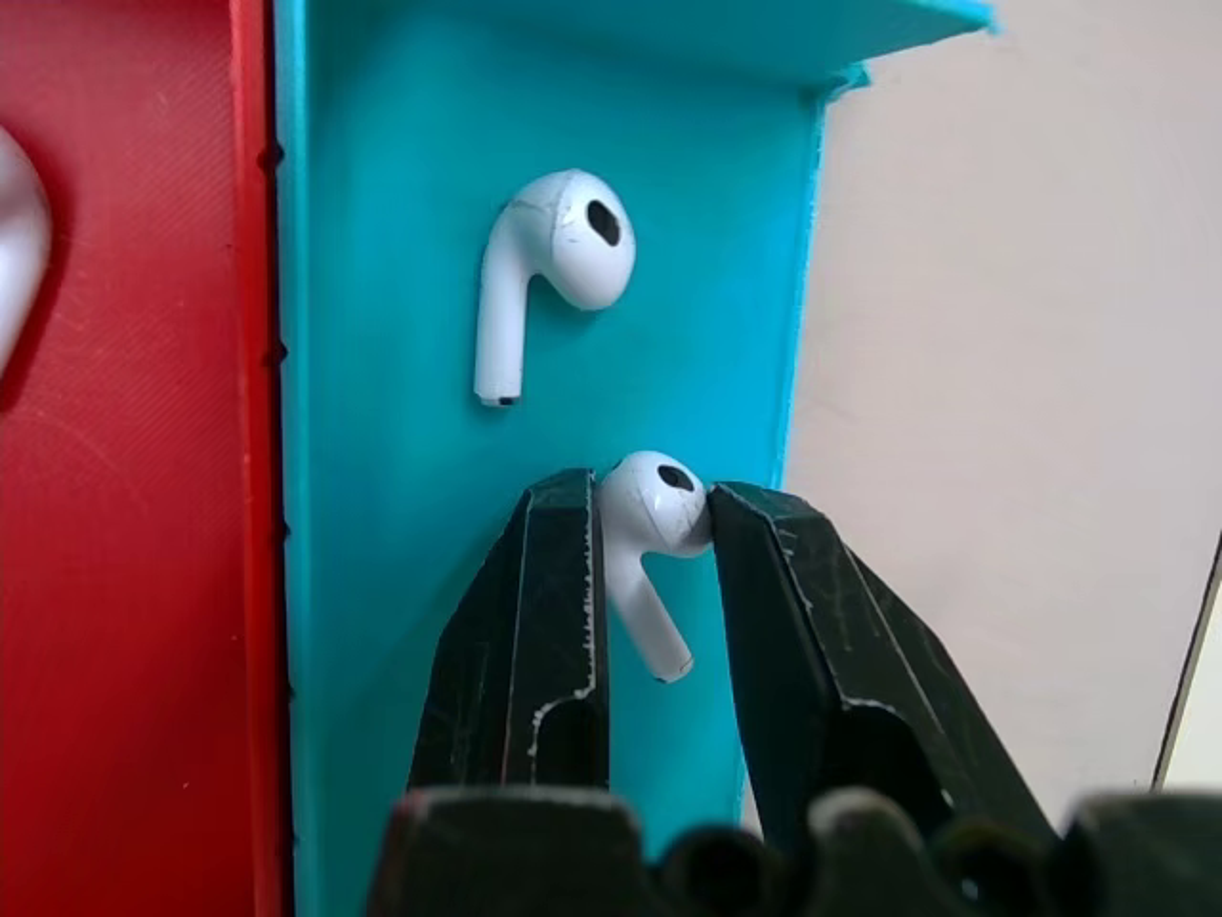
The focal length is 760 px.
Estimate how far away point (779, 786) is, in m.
0.070
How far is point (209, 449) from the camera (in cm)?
9.1
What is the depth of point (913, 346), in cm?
13.1
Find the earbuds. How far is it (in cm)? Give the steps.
Location: (650, 633)
Edges: (649, 452), (667, 683)
Size in the image = √((667 − 649)² + (683 − 452)²) = 232 px
Physical size ≈ 3.4 cm
Depth = focal length × physical size ÷ size in the image = 760 × 3.4 ÷ 232 = 11.1 cm
